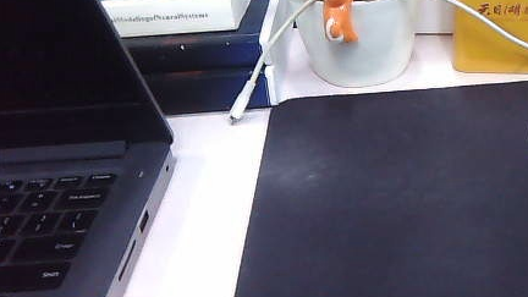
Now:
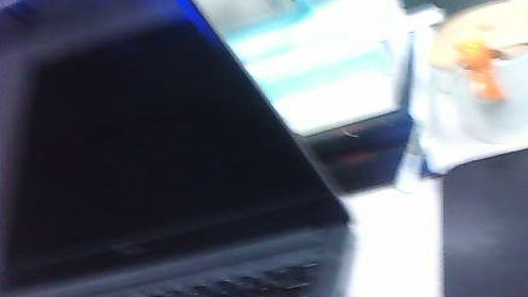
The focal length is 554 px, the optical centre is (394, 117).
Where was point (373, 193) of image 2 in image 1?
[197, 114]
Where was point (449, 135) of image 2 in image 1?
[293, 67]
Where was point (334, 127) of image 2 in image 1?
[164, 34]
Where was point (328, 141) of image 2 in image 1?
[157, 49]
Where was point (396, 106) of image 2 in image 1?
[241, 27]
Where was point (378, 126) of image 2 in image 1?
[215, 43]
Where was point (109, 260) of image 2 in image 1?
out of view
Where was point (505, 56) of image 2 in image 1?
out of view
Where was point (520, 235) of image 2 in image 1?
[343, 174]
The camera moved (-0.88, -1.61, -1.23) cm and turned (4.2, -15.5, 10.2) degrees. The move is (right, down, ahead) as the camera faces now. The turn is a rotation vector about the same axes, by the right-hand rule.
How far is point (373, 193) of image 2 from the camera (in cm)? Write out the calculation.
Same point in image 1: (197, 114)
Lens distortion: small
Corrected for the turn = (197, 114) rotated by (-4.2, 15.5, -10.2) degrees = (359, 174)
Shift in y = 174 - 193 = -19 px
Pixels from centre = 174 - 117 = 57 px
Depth = (focal length * move down - pixels from centre * move ahead) / shift = (554 * (-1.61) - 57 * (-1.23)) / (-19) = (-891.94 - (-70.11)) / (-19) = -821.83 / (-19) = 43.3 cm
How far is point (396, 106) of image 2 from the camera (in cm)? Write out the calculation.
Same point in image 1: (241, 27)
Lens distortion: small
Corrected for the turn = (241, 27) rotated by (-4.2, 15.5, -10.2) degrees = (385, 85)
Shift in y = 85 - 106 = -21 px
Pixels from centre = 85 - 117 = -32 px
Depth = (focal length * move down - pixels from centre * move ahead) / shift = (554 * (-1.61) - (-32) * (-1.23)) / (-21) = (-891.94 - 39.36) / (-21) = -931.3 / (-21) = 44.3 cm
